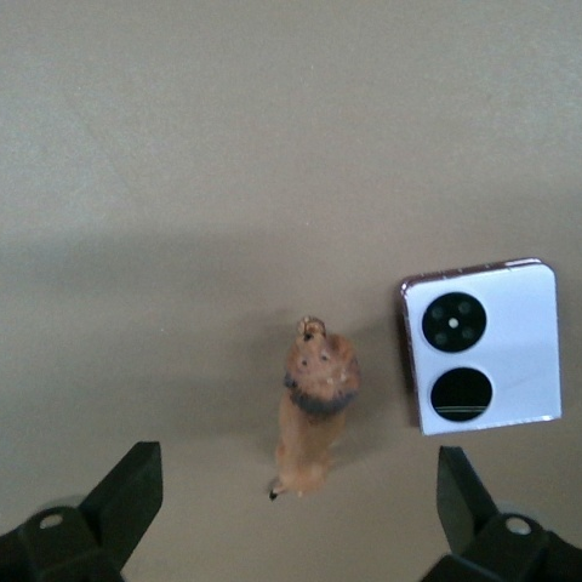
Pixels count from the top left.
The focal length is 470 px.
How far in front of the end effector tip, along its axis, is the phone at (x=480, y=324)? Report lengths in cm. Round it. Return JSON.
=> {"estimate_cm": 7}
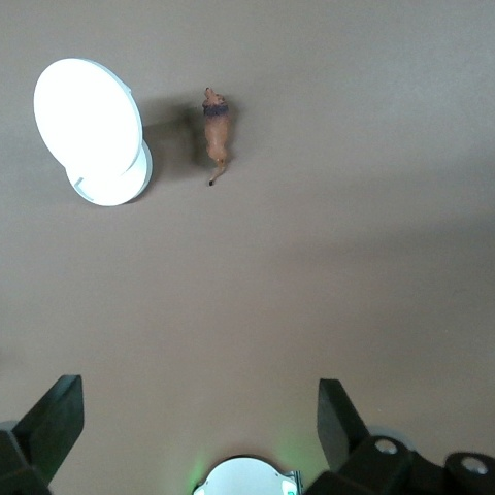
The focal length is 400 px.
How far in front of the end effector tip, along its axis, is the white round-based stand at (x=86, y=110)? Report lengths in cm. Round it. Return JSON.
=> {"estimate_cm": 23}
